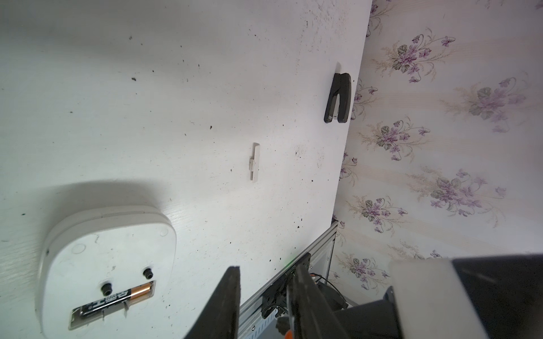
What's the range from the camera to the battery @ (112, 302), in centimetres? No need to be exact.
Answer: 16 cm
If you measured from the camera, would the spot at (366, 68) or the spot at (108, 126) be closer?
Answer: the spot at (108, 126)
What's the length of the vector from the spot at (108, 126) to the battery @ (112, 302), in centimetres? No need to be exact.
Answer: 14 cm
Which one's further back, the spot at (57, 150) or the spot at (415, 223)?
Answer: the spot at (415, 223)
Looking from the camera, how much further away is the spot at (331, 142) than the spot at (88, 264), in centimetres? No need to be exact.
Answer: 38 cm
